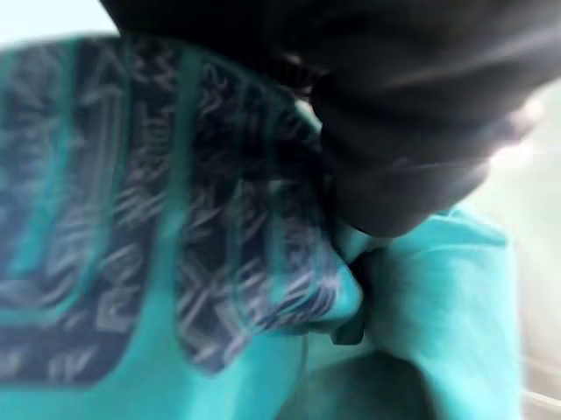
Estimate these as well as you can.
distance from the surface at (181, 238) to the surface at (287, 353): 2 inches
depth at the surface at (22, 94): 3 inches
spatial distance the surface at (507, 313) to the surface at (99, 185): 5 inches
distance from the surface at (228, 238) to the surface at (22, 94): 3 inches
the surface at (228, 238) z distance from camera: 3 inches
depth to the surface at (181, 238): 3 inches
